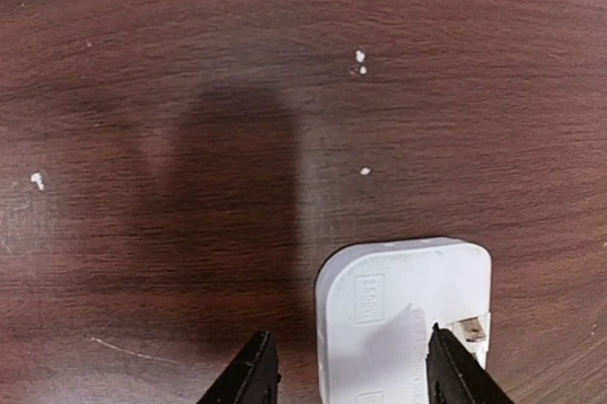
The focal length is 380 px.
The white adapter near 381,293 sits 2 cm from the gripper's fingertips.
